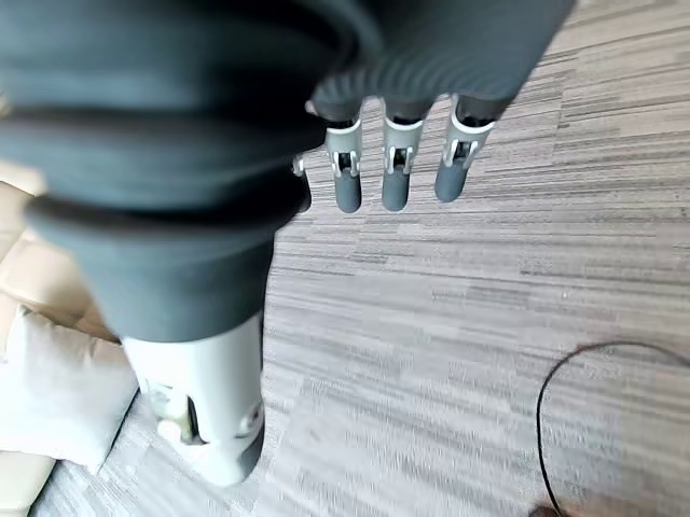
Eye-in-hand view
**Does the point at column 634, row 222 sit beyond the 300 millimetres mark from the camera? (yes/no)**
yes

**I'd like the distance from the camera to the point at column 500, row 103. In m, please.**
0.104 metres

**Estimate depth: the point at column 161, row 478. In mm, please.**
889 millimetres

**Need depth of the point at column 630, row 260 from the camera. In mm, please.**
570 millimetres

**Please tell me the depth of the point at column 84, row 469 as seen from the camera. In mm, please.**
1063 millimetres

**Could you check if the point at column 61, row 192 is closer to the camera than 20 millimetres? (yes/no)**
no

